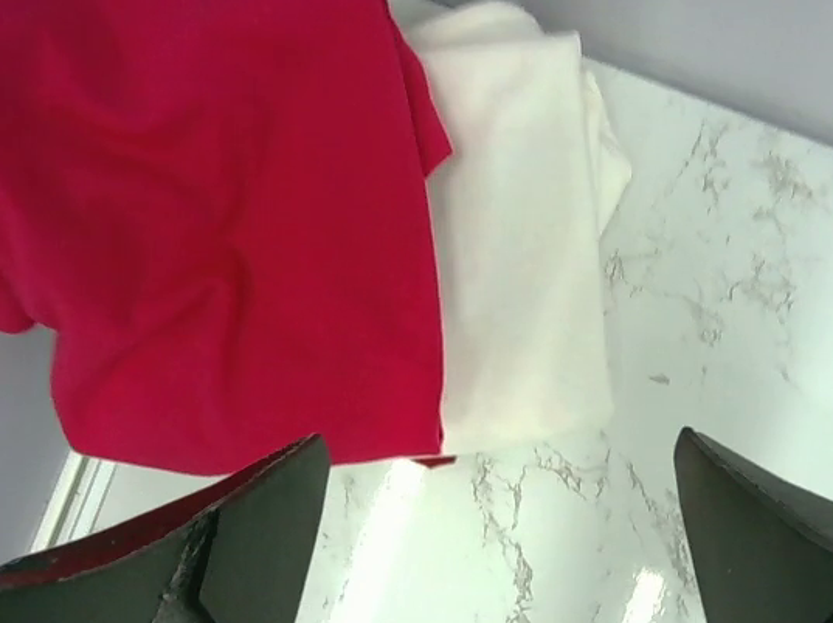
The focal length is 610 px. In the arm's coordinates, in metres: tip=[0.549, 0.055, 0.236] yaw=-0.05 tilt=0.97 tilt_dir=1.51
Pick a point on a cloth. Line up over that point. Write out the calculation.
Cloth: at (214, 161)
Where the gripper would land: (496, 441)
Offset right in the picture ≈ -0.115 m
Offset up in the picture ≈ 0.114 m
Picture right, in the arm's axes = (cos(yaw), sin(yaw)) = (cos(-0.05), sin(-0.05)) = (0.999, -0.050)
Picture up, in the arm's axes = (-sin(yaw), cos(yaw)) = (0.050, 0.999)
Move = offset right × picture right + offset up × picture up = -0.115 × (0.999, -0.050) + 0.114 × (0.050, 0.999) = (-0.109, 0.120) m
Goal = tip + move = (0.549, 0.055) + (-0.109, 0.120) = (0.440, 0.175) m
Distance to move = √((-0.109)² + 0.120²) = 0.162 m
Already lined up (within 0.02 m)? 0.162 ≥ 0.02, so no
